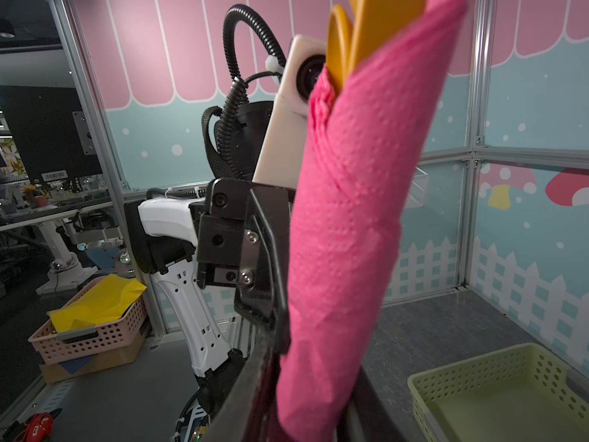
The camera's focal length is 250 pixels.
[request] How far from the camera would you say pixel column 59, row 323 is?
[reply] 643 mm
[request] How far from the camera would you say pixel column 560, row 111 is?
[reply] 511 mm
[request] How far from the camera would you say pixel column 152, row 110 is?
[reply] 640 mm
[request] How far from the camera would you say pixel column 123, row 143 is?
[reply] 655 mm
[request] How far from the camera would you say pixel column 577, row 303 is?
[reply] 533 mm
[request] How far from the camera would you say pixel column 532, row 297 is?
[reply] 634 mm
[request] how far away is pixel column 577, row 397 from the camera in this shot
[reply] 423 mm
[request] Judging from the image, how far is pixel column 577, row 397 from pixel column 123, row 143?
[reply] 1080 mm
